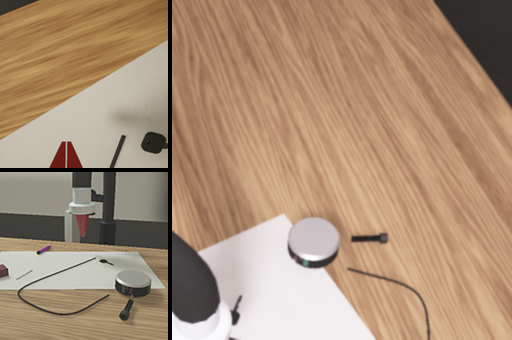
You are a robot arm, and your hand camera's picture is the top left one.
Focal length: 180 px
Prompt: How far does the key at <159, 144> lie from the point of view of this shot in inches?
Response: Roughly 7.8 inches

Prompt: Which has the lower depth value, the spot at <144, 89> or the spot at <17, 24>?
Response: The spot at <17, 24>

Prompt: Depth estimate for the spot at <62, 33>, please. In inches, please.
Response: Roughly 6.3 inches

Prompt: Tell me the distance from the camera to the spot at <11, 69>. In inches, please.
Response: Roughly 6.3 inches

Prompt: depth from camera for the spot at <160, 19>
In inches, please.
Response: Roughly 6.6 inches

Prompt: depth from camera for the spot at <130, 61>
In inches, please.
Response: Roughly 6.9 inches

